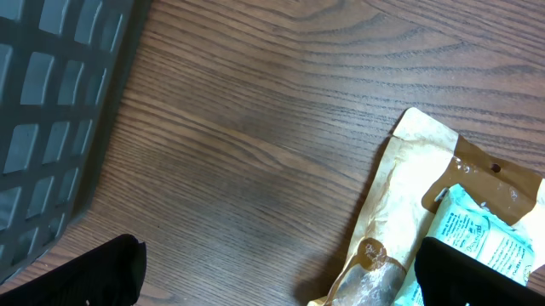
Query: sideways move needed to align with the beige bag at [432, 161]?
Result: 11.5 centimetres to the right, roughly.
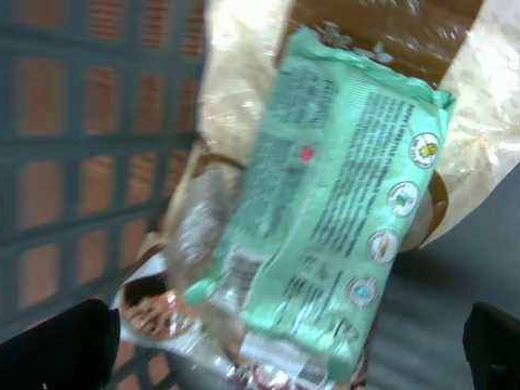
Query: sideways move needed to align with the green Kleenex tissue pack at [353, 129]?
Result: 2.9 centimetres to the right, roughly.
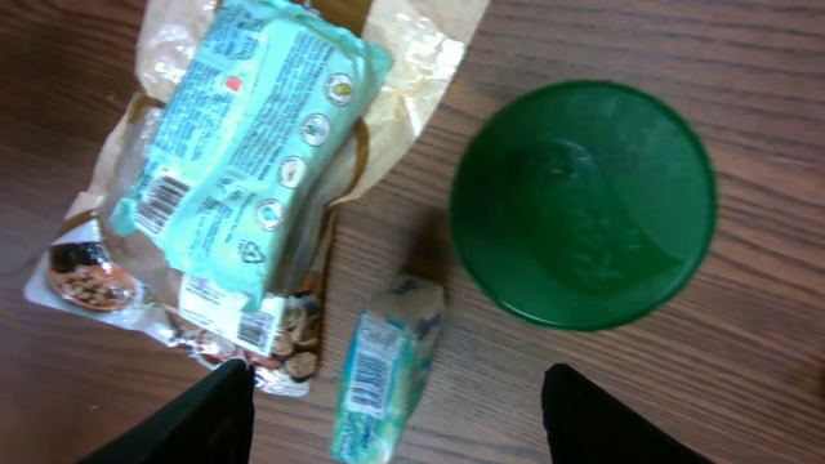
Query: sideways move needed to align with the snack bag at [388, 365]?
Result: 0.8 centimetres to the left, roughly.
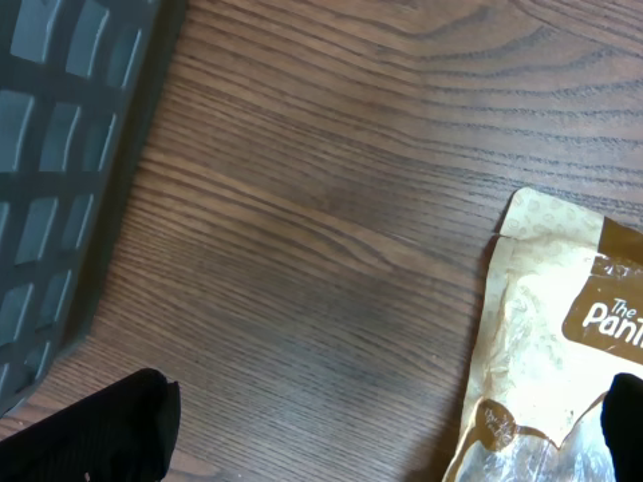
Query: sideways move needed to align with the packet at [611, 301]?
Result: 11.0 centimetres to the right, roughly.
